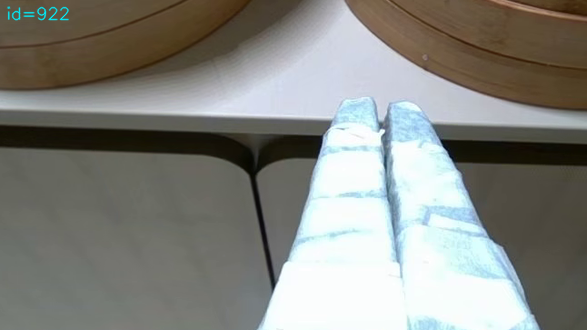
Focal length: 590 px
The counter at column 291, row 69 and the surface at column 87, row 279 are 0.335 metres apart.
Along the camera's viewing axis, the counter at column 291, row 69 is 0.344 metres out.
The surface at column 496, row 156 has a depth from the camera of 0.341 metres.
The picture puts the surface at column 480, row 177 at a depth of 0.358 metres.
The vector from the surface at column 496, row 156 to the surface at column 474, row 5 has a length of 0.101 metres.
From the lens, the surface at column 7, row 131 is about 0.366 metres away.
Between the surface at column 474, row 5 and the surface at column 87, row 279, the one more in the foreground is the surface at column 474, row 5.
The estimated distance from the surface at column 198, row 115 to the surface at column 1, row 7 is 0.110 metres.
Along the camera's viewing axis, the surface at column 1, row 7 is 0.290 metres out.
